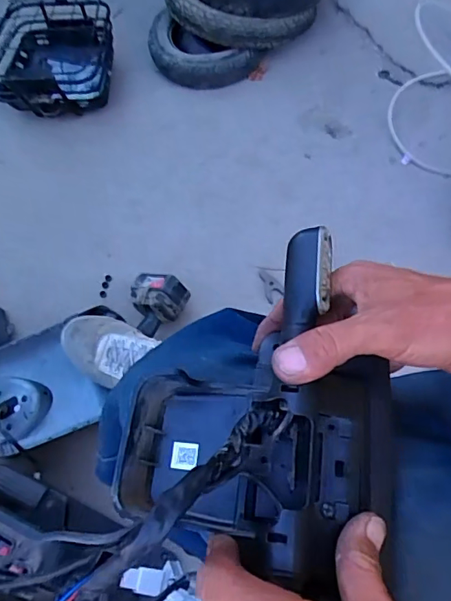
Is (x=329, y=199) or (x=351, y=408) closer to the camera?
(x=351, y=408)

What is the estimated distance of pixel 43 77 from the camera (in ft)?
3.595

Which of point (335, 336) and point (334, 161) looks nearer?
point (335, 336)

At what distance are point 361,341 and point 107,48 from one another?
4.102 ft

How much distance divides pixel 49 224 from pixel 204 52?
1.901ft

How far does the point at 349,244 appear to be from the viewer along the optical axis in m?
1.154

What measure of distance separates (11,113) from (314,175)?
769mm

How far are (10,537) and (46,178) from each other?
782 mm

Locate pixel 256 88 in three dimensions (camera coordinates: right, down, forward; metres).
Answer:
(0.080, -0.547, 1.247)

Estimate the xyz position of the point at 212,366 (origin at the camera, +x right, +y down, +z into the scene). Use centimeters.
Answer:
(-0.8, 4.3, 33.1)

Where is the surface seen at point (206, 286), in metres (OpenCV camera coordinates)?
(-0.040, -0.029, 1.041)

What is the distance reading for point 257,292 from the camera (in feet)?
3.413

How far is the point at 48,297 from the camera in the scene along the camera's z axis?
1050mm

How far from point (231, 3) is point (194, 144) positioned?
0.338 m

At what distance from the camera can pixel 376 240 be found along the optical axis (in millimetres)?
1149

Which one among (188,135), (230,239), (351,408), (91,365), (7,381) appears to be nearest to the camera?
(351,408)

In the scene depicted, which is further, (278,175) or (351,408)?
(278,175)

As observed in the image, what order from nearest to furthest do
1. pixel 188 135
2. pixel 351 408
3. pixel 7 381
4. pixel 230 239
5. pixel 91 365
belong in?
1. pixel 351 408
2. pixel 91 365
3. pixel 7 381
4. pixel 230 239
5. pixel 188 135

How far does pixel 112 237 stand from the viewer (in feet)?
3.591

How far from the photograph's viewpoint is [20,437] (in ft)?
2.899

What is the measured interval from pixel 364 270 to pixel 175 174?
0.935m

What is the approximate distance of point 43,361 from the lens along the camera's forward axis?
3.156ft

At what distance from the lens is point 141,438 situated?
0.286 m
